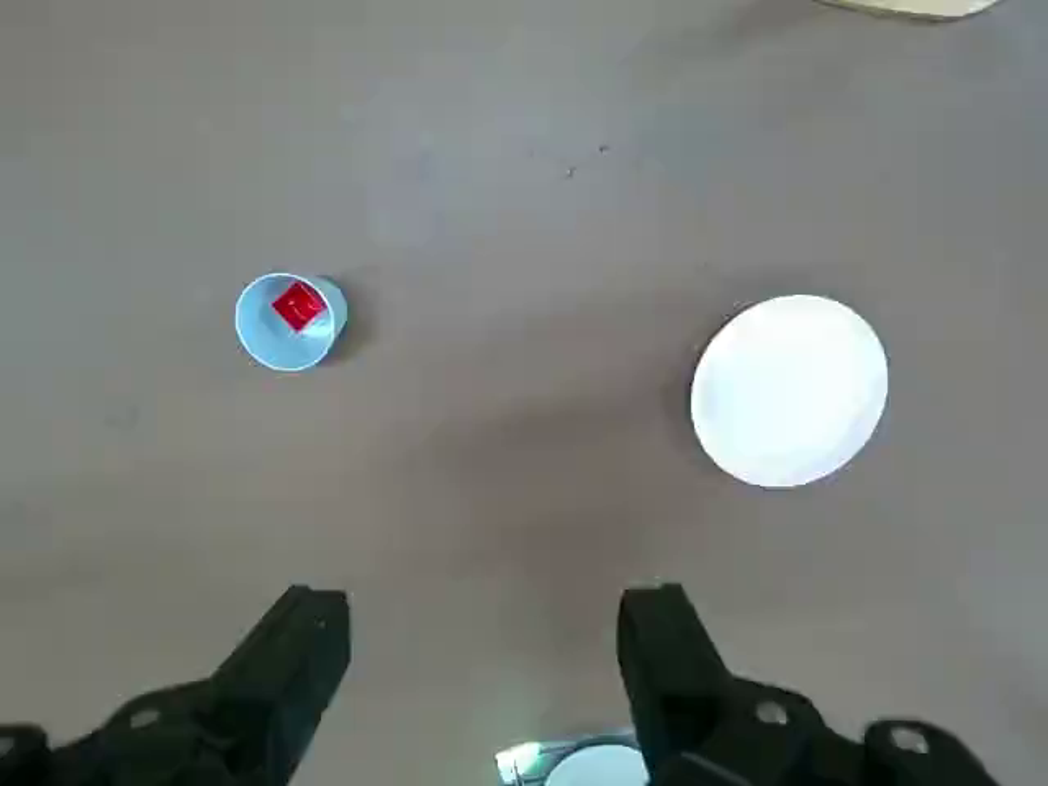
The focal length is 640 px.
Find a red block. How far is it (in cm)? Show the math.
Location: (297, 308)
Endpoints: (284, 320), (314, 290)
Span in the image = sqrt((314 - 284)^2 + (320 - 290)^2) = 42 px
Real span ≈ 3.6 cm
Distance from the camera = focal length * real span / span in the image = 640 * 3.6 / 42 = 54.9 cm
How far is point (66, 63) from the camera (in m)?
0.51
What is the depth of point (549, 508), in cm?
62.6
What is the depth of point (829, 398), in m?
0.59
